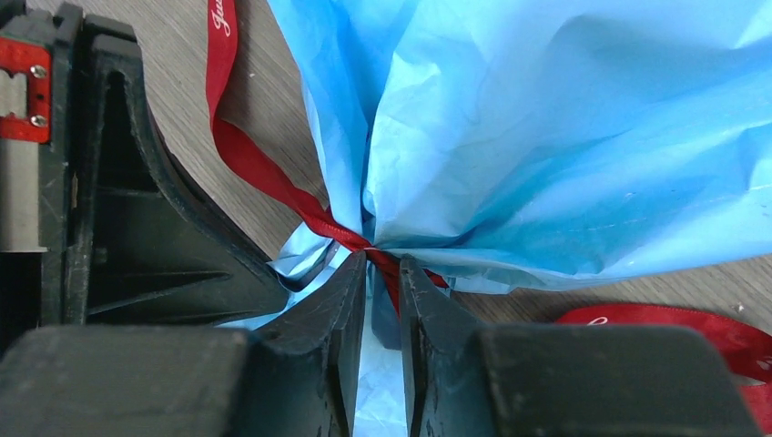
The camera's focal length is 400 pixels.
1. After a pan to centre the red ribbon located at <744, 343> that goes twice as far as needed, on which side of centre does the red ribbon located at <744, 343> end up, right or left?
Left.
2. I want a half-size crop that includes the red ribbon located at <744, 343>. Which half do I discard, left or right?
Left.
